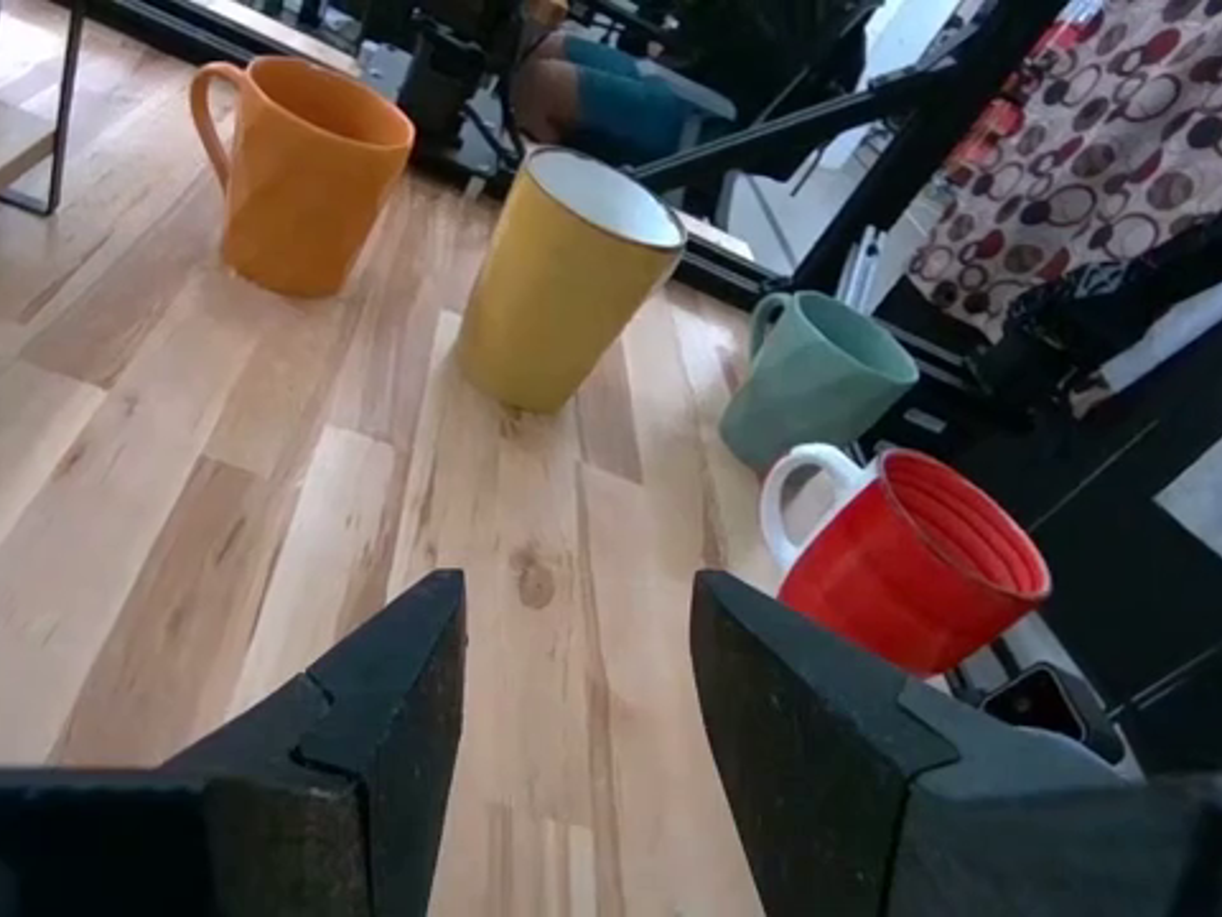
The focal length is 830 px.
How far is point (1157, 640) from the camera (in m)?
2.171
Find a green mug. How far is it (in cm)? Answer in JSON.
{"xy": [833, 370], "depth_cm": 47.7}
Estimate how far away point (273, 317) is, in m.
0.433
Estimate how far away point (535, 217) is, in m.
0.404
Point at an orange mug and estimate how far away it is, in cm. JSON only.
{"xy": [309, 174], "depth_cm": 40.1}
